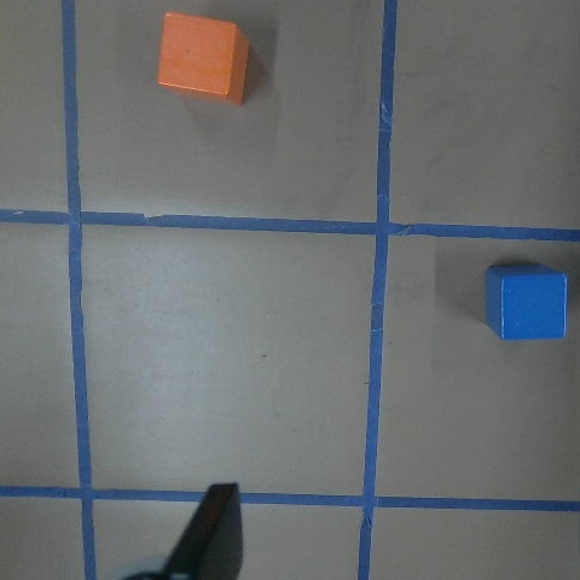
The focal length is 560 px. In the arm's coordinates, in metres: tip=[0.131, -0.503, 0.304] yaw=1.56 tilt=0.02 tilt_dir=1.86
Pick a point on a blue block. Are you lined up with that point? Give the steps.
Blue block: pixel (526, 295)
Spot straight below the gripper: (374, 321)
Error right in the image: about 0.111 m
Error up in the image: about 0.026 m
Image right, in the arm's axes = (cos(yaw), sin(yaw)) = (cos(1.56), sin(1.56)) = (0.011, 1.000)
Image up, in the arm's axes = (-sin(yaw), cos(yaw)) = (-1.000, 0.011)
Move = error right * image right + error up * image up = 0.111 * (0.011, 1.000) + 0.026 * (-1.000, 0.011) = (-0.025, 0.111) m
New position = tip + move = (0.131, -0.503) + (-0.025, 0.111) = (0.106, -0.392) m
Length of the move = sqrt((-0.025)^2 + 0.111^2) = 0.114 m
Lined up (within 0.02 m)? 0.114 >= 0.02, so no
